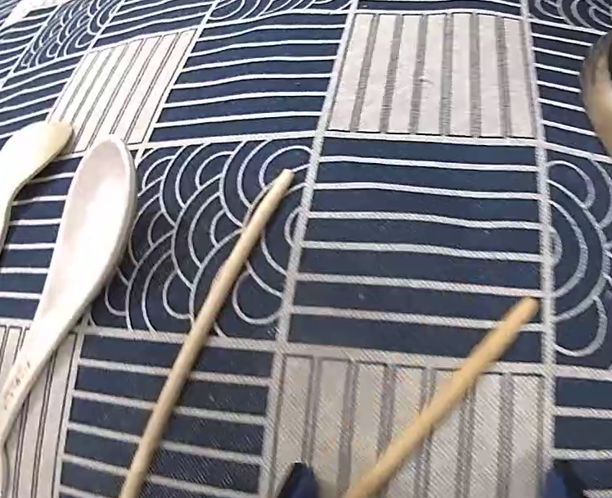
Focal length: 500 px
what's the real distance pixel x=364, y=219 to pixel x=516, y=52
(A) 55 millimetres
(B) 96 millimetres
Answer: (B) 96 millimetres
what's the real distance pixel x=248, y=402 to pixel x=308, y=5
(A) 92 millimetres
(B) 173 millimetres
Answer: (B) 173 millimetres
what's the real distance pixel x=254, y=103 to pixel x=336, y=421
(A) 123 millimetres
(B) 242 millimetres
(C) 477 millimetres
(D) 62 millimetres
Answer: (A) 123 millimetres
